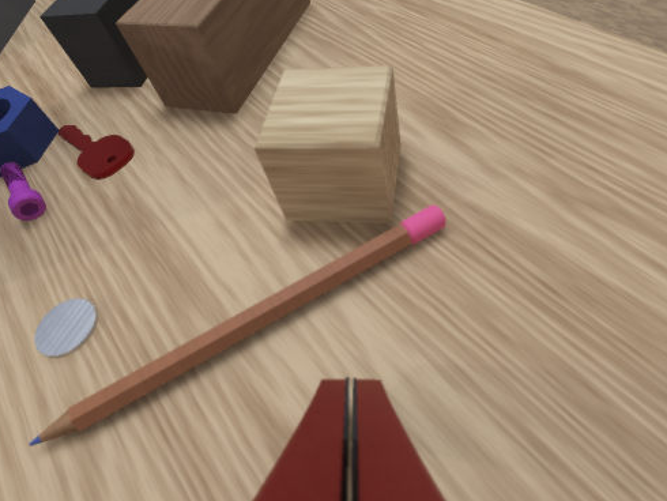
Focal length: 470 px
In the image from the wrist camera, what shift lines the gripper up on the bolt at (21,194)? A rough figure will do.
5 inches left, 2 inches up.
In the image from the wrist camera, what shift lines the gripper up on the key at (98,153)? A rough figure will do.
5 inches left, 3 inches up.
In the image from the wrist camera, what shift lines the gripper up on the coin at (66,328)? A rough figure will do.
4 inches left, 1 inch up.
In the image from the wrist camera, what shift lines the gripper up on the block at (101,8)? A rough figure will do.
5 inches left, 6 inches up.
In the image from the wrist camera, what shift lines the gripper up on the nut at (3,139)? A rough figure will do.
6 inches left, 3 inches up.
In the image from the wrist camera, what shift lines the gripper up on the block at (219,15)? A rough figure will do.
2 inches left, 5 inches up.
In this image, how far are the gripper's fingertips from the block at (332,144)? A rough figure will do.
Roughly 3 inches.
